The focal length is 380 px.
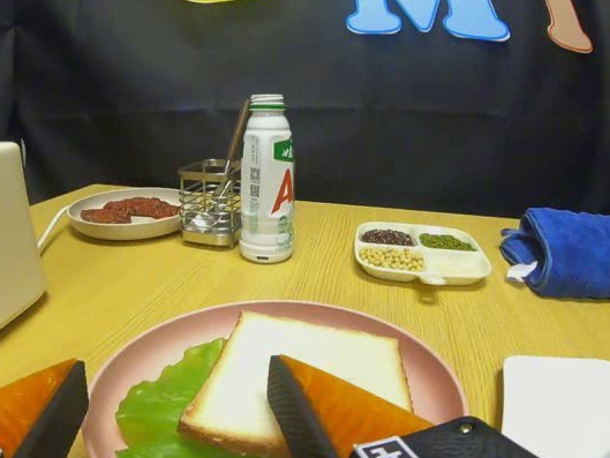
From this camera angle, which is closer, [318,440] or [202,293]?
[318,440]

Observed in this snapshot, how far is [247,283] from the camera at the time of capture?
368 millimetres

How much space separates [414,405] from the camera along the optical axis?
19.3cm

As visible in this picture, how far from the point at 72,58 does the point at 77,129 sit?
0.219m

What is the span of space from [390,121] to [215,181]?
0.451 m

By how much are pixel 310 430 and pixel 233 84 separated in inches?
29.89

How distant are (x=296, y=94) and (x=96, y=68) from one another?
1.584ft

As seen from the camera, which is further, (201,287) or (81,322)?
(201,287)

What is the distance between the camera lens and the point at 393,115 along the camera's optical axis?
720 millimetres

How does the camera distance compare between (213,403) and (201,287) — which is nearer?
(213,403)

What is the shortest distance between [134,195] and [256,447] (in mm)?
583

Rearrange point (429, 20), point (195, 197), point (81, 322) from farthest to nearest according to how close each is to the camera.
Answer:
point (429, 20) > point (195, 197) > point (81, 322)

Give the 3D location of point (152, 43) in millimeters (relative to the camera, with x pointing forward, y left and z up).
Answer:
(697, 308, 481)

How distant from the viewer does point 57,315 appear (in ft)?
0.875

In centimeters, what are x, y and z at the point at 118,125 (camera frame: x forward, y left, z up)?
(76.5, 42.0, 28.1)

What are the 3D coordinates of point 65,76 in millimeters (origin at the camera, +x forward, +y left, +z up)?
(725, 566, 446)

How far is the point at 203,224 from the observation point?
44.7cm

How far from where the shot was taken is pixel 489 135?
2.327 ft

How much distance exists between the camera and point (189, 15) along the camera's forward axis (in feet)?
2.217

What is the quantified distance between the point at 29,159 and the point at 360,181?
0.869m

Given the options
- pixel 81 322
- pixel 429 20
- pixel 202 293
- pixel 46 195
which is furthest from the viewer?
pixel 46 195

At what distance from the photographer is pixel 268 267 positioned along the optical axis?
1.343 ft

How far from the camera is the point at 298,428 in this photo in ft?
0.361
